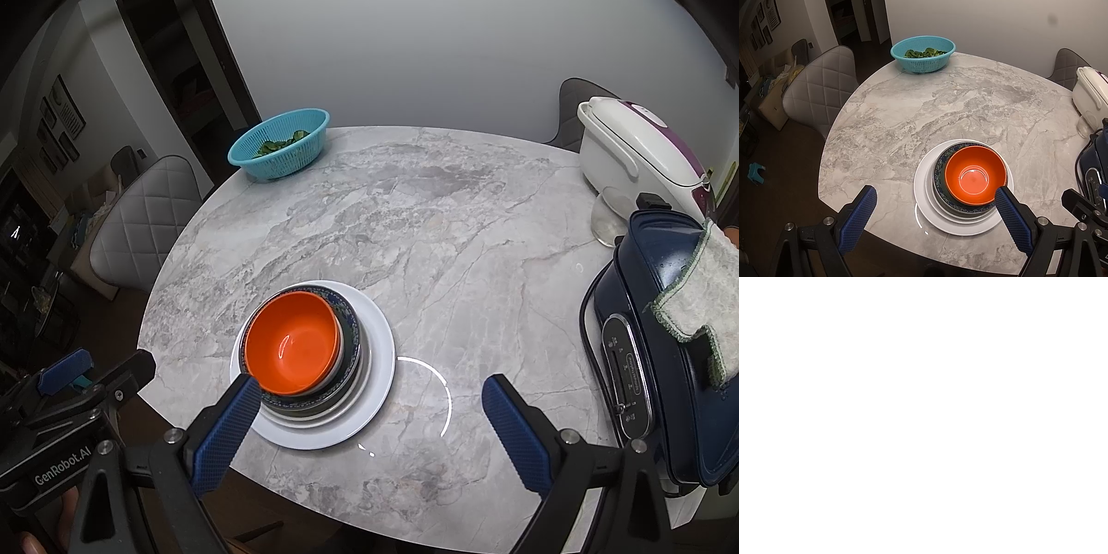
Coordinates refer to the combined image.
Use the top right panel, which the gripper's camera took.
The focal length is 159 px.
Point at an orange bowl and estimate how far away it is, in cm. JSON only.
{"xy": [975, 175], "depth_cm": 30.7}
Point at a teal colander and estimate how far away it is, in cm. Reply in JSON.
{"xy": [923, 54], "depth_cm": 61.7}
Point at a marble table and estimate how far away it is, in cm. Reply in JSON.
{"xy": [940, 102], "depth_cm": 48.7}
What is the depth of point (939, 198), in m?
0.29
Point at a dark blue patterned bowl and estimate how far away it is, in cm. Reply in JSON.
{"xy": [940, 174], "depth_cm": 29.2}
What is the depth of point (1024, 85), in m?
0.55
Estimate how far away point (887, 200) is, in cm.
33.3
